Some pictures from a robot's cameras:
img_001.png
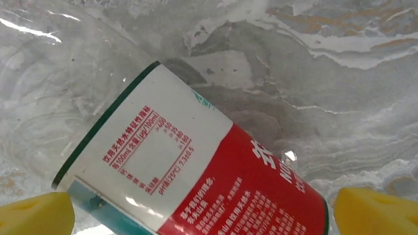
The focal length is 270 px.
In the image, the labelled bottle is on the left.
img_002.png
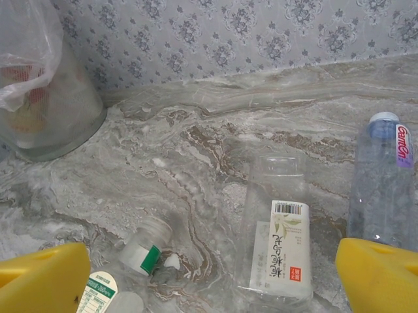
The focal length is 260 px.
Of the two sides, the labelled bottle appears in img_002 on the right.
